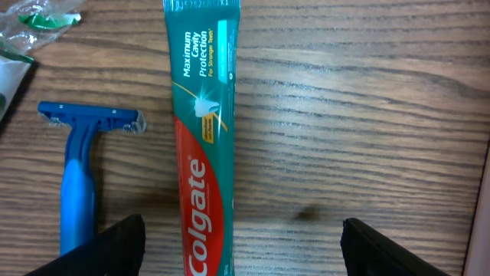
Query: False or true: from the camera, it is false that the toothpaste tube @ (201, 20) is left of the blue razor @ (89, 119)?
Result: true
Query: With respect to the blue razor @ (89, 119), does a rightward slide of the gripper in the camera image move it away from it or toward it?
Result: away from it
